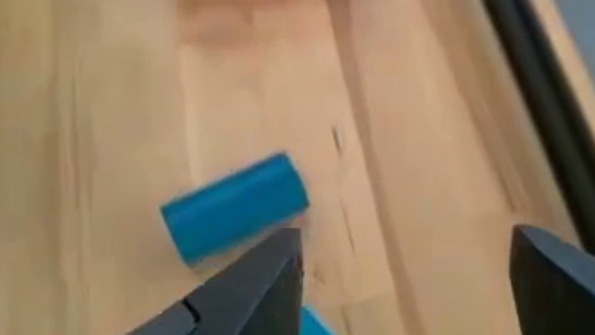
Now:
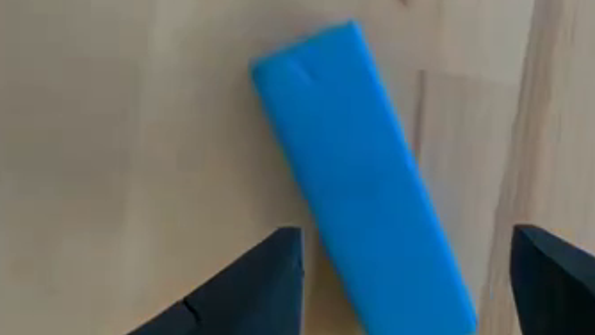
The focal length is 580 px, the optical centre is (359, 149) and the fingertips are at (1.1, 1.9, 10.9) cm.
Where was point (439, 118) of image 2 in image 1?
[360, 328]
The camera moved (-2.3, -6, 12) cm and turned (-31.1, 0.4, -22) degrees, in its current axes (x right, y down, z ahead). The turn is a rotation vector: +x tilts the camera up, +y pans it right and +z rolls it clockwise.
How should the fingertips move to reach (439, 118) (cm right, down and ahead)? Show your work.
In image 1: (360, 328)
Lens distortion: small
With the camera's turn undone = (360, 328) rotated by (31.1, -0.4, 22) degrees = (350, -1)
Shift in y = -1 − 118 = -119 px
Pixels from centre = -1 − 149 = -150 px
Depth = (focal length × move down − pixels from centre × move ahead) ÷ shift = (580 × (-6) − (-150) × 12) ÷ (-119) = (-3480 − (-1800)) ÷ (-119) = -1680 ÷ (-119) = 14.1 cm
Right of the camera = (x − centre x) × depth ÷ focal length = (439 − 359) × 14.1 ÷ 580 = 1.9 cm
Down from the camera = (y − centre y) × depth ÷ focal length = (118 − 149) × 14.1 ÷ 580 = -0.8 cm
From the fingertips = (right, down, depth) − fingertips = (1.9, -0.8, 14.1) − (1.1, 1.9, 10.9) = (0.8, -2.7, 3.2) cm
Is that point where the fingertips would close? no
